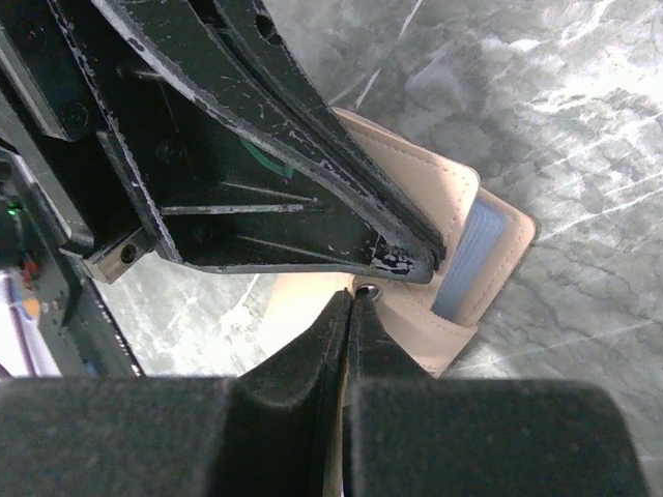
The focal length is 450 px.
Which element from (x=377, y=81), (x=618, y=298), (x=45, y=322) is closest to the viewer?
(x=618, y=298)

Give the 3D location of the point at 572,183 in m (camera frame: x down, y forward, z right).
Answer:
(-0.020, 0.130, 0.073)

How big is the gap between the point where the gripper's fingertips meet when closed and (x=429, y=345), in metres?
0.03

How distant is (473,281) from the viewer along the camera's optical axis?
14.9 centimetres

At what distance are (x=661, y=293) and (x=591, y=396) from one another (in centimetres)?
11.5

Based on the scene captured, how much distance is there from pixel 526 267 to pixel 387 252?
0.166 feet

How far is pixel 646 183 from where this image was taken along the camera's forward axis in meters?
0.12

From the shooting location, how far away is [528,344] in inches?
5.77

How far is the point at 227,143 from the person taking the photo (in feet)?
0.41

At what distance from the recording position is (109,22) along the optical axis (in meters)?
0.11

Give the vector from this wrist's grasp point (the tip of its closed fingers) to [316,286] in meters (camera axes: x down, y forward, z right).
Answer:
(-0.004, 0.024, -0.013)

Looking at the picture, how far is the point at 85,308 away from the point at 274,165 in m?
0.33

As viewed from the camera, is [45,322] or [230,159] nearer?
[230,159]

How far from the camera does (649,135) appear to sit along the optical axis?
115 mm

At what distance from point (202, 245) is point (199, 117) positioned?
1.68 inches

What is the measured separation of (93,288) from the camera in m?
0.38

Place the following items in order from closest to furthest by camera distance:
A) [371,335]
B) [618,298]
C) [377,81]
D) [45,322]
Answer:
[371,335] < [618,298] < [377,81] < [45,322]

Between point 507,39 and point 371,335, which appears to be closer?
point 371,335

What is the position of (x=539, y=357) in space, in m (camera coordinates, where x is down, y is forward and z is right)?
(0.037, 0.145, 0.069)

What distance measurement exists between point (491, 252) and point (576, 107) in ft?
0.17

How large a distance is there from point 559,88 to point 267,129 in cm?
8.7

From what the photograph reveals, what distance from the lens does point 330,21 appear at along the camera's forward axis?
180 mm

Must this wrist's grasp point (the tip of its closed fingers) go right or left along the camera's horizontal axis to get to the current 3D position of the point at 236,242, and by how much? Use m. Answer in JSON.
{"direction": "left", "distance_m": 0.038}

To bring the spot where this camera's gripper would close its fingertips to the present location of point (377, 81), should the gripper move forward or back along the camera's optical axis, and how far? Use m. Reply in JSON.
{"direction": "forward", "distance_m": 0.021}

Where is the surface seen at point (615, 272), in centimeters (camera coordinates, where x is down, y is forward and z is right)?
(0.7, 12.6, 8.4)

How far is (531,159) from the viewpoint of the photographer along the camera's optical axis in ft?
0.45

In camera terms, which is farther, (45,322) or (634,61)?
(45,322)
